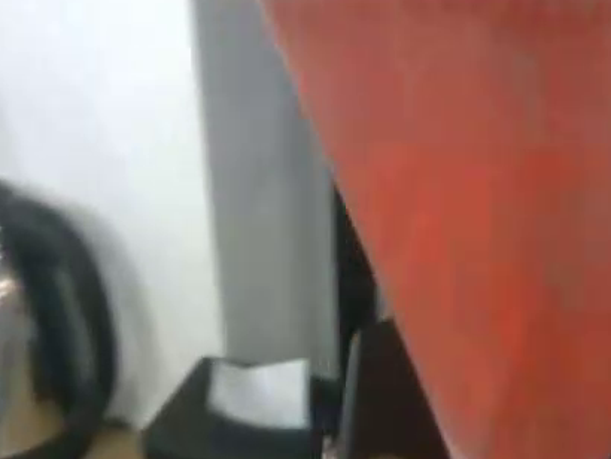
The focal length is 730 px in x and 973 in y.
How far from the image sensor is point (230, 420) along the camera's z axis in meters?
0.71

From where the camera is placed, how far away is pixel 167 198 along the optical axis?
0.78m

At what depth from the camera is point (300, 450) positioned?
673 mm

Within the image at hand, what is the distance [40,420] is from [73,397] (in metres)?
0.04

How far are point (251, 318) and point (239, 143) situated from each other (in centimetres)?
14.9

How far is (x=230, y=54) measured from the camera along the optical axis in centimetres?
73.7

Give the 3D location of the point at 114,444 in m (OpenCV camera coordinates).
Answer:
(-0.219, 0.189, 0.871)

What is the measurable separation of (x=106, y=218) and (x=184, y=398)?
0.591ft

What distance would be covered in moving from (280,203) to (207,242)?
10.2cm

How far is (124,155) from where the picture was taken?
78.6cm

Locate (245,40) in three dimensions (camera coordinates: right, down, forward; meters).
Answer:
(-0.056, -0.139, 0.751)

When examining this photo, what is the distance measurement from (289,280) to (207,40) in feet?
0.80

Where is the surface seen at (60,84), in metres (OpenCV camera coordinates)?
(-0.246, -0.110, 0.801)

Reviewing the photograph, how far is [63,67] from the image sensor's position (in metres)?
0.79

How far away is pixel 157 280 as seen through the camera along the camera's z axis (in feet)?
2.68

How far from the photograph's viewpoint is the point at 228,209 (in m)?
0.77

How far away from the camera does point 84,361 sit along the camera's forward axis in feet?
2.71
